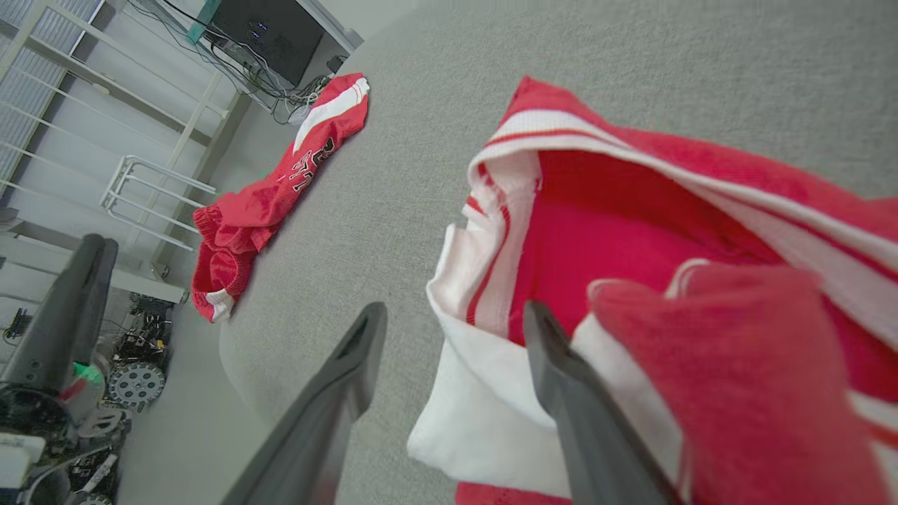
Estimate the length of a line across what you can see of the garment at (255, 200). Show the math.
Real size ≈ 28.7 cm
Endpoints: (192, 290), (345, 76)
Apparent size = √((345 − 192)² + (290 − 76)²) = 263 px
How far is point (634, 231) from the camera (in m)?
0.124
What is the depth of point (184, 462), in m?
1.303
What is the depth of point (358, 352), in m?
0.084
